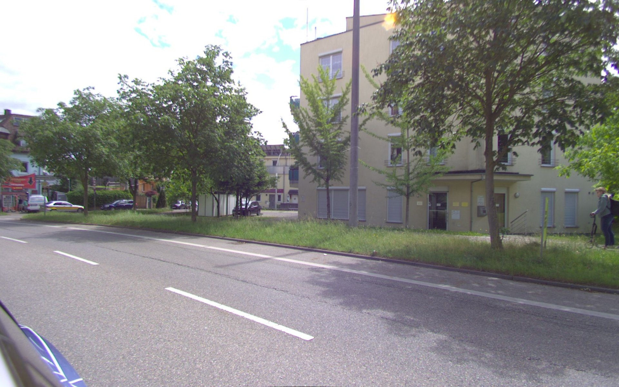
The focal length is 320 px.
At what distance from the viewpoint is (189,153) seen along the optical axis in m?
16.6

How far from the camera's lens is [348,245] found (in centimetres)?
949

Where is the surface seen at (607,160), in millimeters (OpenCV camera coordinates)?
(9562, -986, 10160)

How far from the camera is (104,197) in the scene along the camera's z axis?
41234 millimetres

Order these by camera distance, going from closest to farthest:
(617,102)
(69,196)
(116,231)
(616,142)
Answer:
(617,102) < (616,142) < (116,231) < (69,196)

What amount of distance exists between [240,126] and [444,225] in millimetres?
14882

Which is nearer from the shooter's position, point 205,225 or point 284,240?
point 284,240

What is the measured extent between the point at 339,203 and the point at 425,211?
17.7ft

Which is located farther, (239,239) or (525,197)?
(525,197)

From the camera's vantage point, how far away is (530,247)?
762cm

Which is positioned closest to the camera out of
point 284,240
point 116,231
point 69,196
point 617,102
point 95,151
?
point 617,102

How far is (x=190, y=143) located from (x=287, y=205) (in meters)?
34.8

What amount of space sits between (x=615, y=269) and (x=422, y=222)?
11902 millimetres

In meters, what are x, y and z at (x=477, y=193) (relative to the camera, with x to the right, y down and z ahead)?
(9.01, 0.07, 16.79)

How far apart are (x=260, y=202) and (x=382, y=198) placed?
36491 mm

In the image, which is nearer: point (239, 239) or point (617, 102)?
point (617, 102)

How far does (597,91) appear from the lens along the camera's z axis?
7.26m

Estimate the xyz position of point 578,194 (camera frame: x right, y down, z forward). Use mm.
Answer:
(15313, 140, 17973)

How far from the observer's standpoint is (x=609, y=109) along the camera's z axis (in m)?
6.23

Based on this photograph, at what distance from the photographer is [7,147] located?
35760mm

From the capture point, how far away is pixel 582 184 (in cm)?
1790

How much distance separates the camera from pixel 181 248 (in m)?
9.97

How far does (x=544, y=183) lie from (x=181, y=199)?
2599 centimetres
